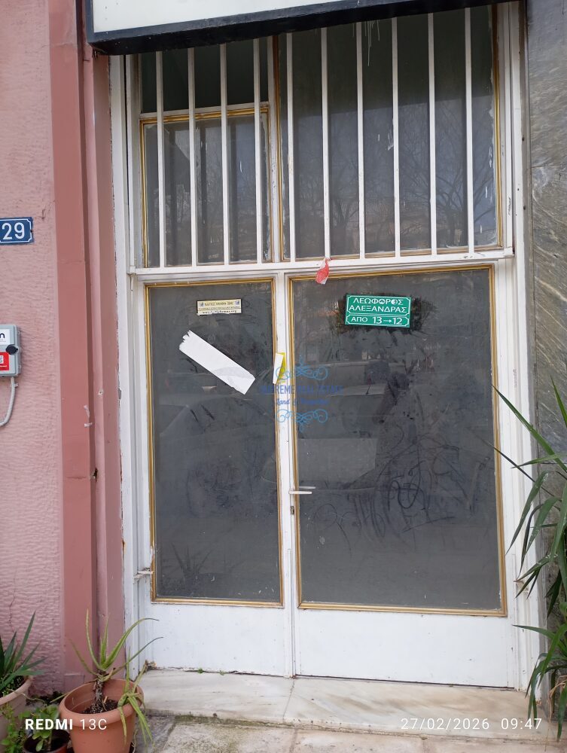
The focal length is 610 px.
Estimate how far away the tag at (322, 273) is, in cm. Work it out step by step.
Endpoints: (327, 259), (319, 284)
Actual span ≈ 13.4 cm
Span in pixels = √((327 − 319)² + (284 − 259)²) = 26 px
Distance from the camera = focal length × actual span / span in pixels = 610 × 13.4 / 26 = 314.4 cm
